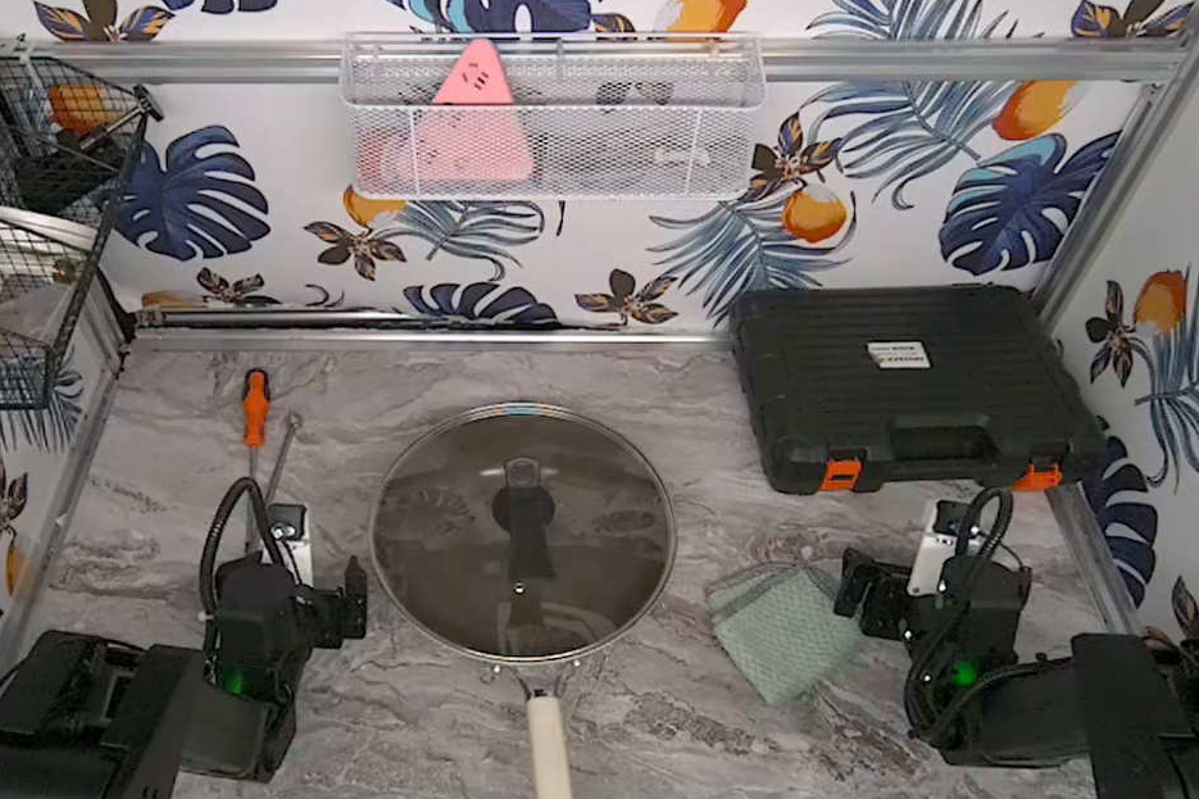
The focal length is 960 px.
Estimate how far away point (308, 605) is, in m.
0.872
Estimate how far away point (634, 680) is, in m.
0.949
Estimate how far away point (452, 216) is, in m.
1.132
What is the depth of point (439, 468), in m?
1.181
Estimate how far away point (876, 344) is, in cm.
113.5
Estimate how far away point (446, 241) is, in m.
1.164
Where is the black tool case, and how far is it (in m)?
(935, 377), 1.110 m
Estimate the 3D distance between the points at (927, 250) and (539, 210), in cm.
48.5
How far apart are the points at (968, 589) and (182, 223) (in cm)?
94.5
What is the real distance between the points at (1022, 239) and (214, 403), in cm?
100.7
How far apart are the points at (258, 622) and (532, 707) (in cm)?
25.2
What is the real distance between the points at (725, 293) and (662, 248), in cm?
11.8
